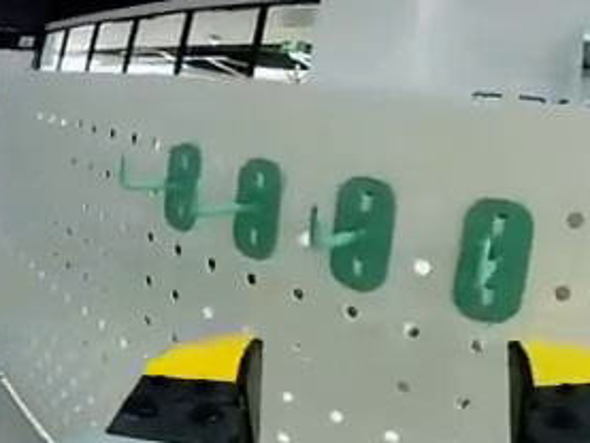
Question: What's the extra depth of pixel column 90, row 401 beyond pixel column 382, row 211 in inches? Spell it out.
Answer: six inches

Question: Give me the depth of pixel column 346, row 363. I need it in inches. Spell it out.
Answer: seven inches

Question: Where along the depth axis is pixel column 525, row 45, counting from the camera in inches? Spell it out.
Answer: eighty-six inches

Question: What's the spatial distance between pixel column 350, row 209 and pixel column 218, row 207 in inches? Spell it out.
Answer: three inches

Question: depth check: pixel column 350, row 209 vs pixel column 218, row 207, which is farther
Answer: pixel column 218, row 207

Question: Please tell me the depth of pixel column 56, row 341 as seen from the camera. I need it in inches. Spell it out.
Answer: thirteen inches

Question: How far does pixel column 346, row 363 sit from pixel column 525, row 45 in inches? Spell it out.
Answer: one hundred three inches

